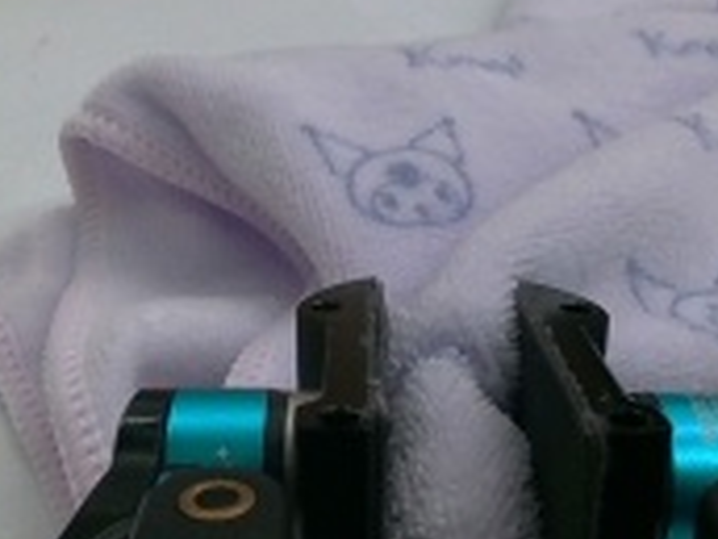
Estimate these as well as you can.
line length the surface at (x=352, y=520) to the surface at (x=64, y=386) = 2.9 in
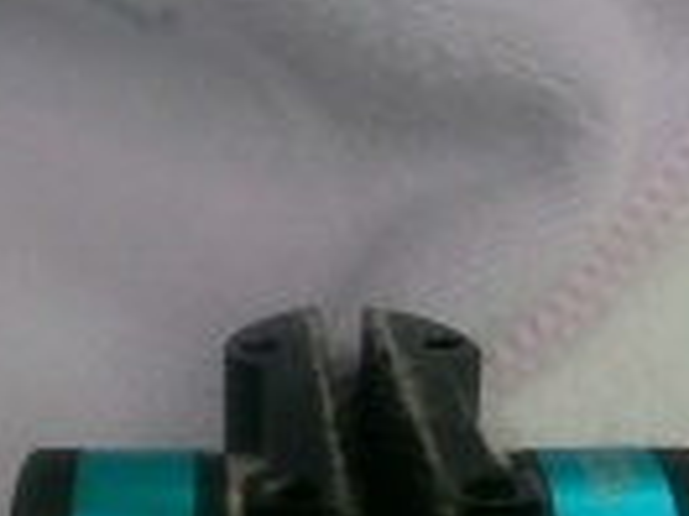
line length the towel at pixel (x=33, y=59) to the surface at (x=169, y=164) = 0.8 in
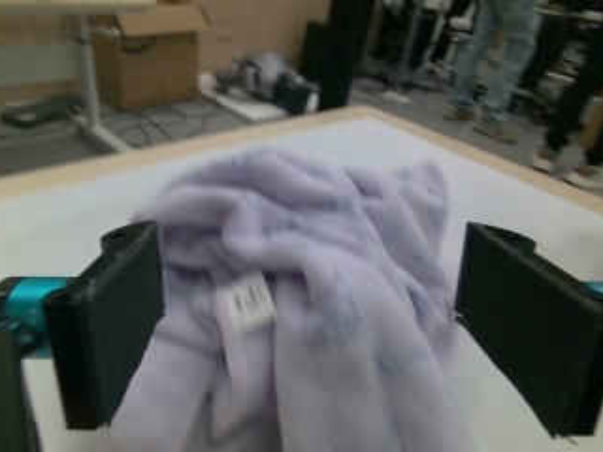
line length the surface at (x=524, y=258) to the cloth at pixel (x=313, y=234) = 4.2 in
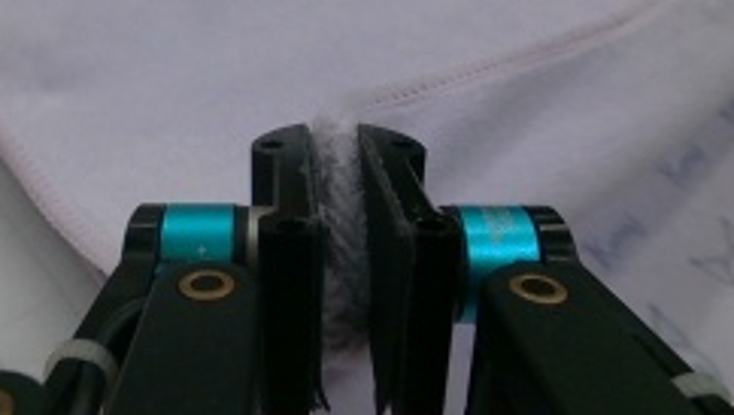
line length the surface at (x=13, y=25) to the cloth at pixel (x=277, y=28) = 3.5 in
